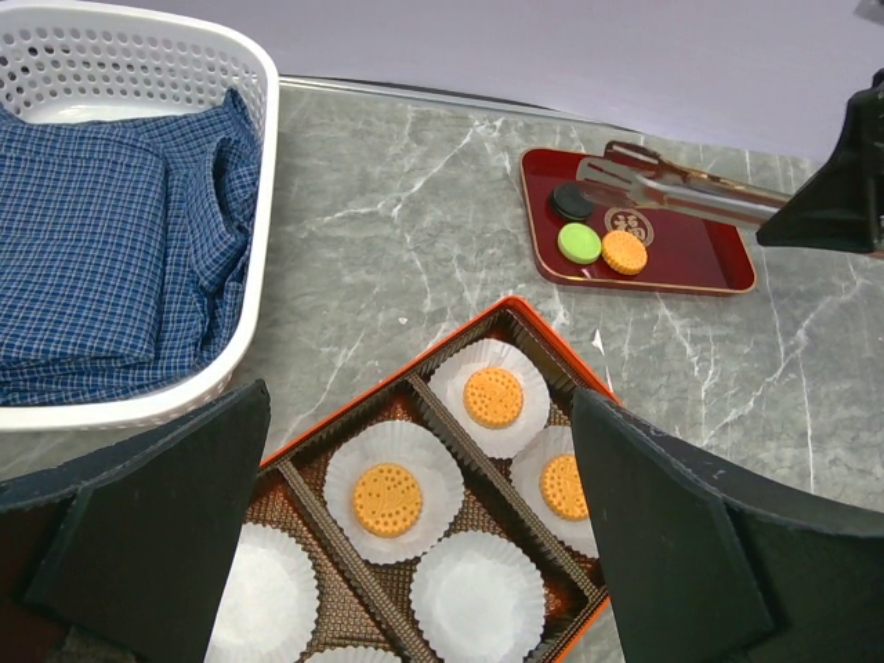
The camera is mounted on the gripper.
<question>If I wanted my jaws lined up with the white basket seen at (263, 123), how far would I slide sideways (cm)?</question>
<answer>Left by 14.5 cm</answer>
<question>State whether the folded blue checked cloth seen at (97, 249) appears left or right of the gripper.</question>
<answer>Left</answer>
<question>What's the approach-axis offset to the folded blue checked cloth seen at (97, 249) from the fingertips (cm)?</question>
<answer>20.0 cm</answer>
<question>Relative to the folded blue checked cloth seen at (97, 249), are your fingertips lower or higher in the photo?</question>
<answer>Lower</answer>
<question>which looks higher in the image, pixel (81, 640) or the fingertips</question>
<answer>The fingertips</answer>
